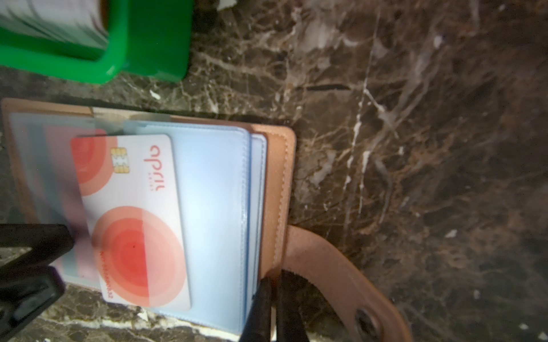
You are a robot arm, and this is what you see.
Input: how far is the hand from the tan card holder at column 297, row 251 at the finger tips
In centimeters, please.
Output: Approximately 2.3 cm
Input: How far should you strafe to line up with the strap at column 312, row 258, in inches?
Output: 0.7 in to the right
